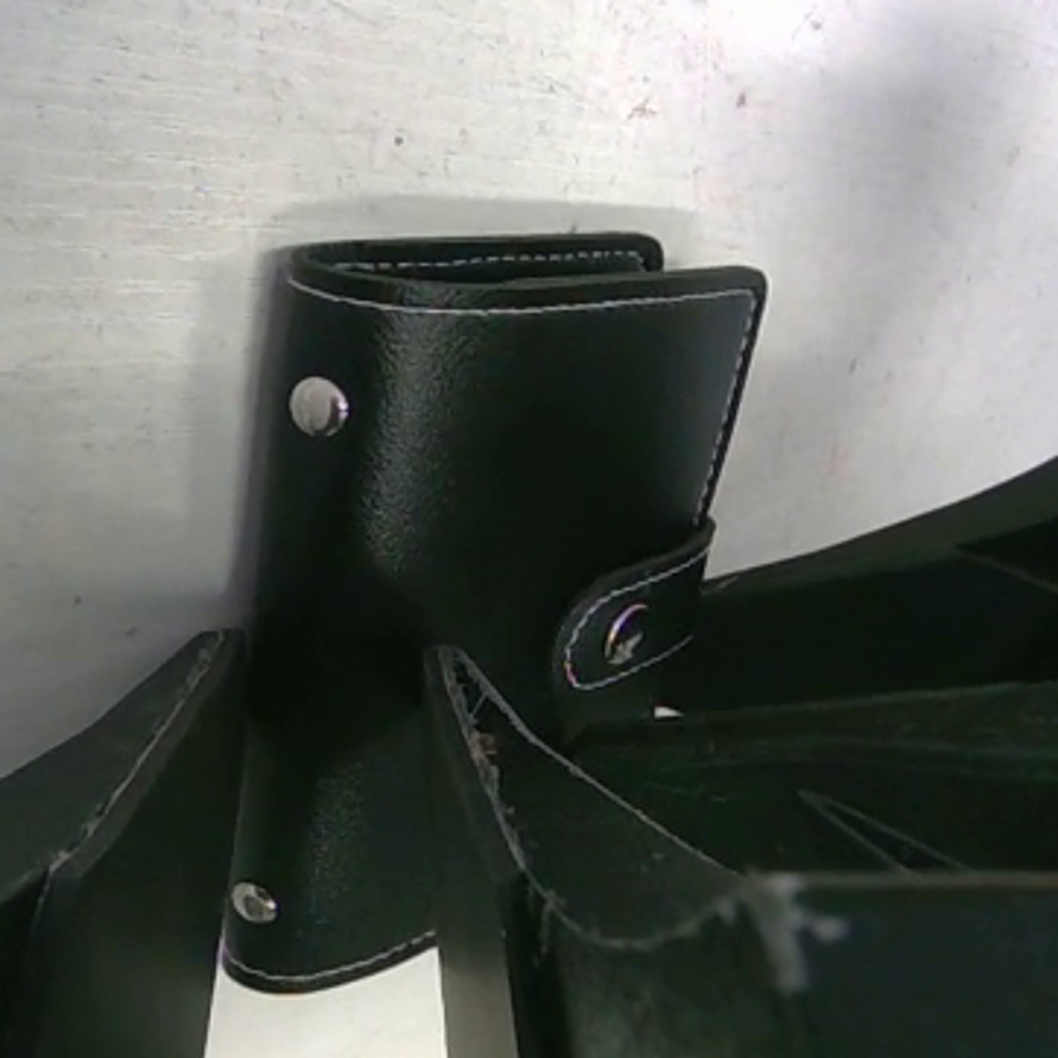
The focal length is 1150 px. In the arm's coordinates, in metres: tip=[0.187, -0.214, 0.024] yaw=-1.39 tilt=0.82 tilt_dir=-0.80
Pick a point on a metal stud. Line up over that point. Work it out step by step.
Metal stud: pixel (320, 404)
Where the gripper would land: (329, 665)
Error right in the image ≈ -0.001 m
Error up in the image ≈ 0.036 m
Image right, in the arm's axes = (cos(yaw), sin(yaw)) = (cos(-1.39), sin(-1.39)) = (0.180, -0.984)
Image up, in the arm's axes = (-sin(yaw), cos(yaw)) = (0.984, 0.180)
Move = error right × image right + error up × image up = -0.001 × (0.180, -0.984) + 0.036 × (0.984, 0.180) = (0.035, 0.007) m
Goal = tip + move = (0.187, -0.214) + (0.035, 0.007) = (0.222, -0.207) m
Distance to move = √(0.035² + 0.007²) = 0.036 m
Lined up already (within 0.02 m)? 0.036 ≥ 0.02, so no
